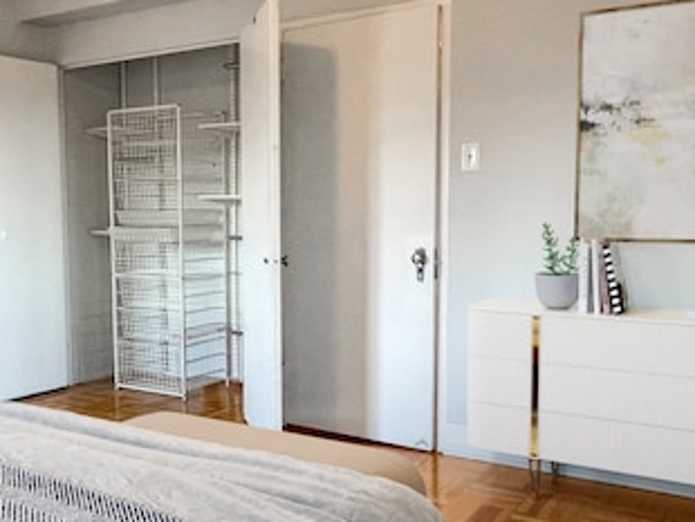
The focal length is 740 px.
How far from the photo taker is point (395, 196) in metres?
3.50

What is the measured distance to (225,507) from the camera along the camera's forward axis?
4.18ft

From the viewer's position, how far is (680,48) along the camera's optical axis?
292 cm

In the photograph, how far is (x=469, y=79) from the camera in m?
3.29

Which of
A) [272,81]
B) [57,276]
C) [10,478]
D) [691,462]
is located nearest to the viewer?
[10,478]

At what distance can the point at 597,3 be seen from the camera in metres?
3.05

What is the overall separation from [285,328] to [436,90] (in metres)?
1.38

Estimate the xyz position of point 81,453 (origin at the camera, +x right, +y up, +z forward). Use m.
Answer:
(-0.56, -0.40, 1.50)

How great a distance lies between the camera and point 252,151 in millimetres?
3534

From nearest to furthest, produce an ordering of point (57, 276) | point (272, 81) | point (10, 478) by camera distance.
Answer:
point (10, 478) < point (272, 81) < point (57, 276)

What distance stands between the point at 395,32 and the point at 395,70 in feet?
0.56

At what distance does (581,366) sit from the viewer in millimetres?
2838

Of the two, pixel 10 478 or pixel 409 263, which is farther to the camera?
pixel 409 263

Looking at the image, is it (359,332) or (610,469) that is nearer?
(610,469)

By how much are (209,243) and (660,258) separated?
2.78 meters

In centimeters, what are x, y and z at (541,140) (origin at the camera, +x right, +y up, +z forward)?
(79, 50, 318)

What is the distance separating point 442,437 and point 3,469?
94.1 inches

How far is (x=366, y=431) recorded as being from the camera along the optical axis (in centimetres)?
365

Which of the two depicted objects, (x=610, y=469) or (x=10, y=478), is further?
(x=610, y=469)

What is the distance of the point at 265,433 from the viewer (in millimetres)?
1943

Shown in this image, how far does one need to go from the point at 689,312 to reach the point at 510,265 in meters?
0.71

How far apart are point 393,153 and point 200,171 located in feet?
6.03

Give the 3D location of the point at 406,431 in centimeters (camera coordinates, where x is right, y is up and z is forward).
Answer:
(27, -80, 355)
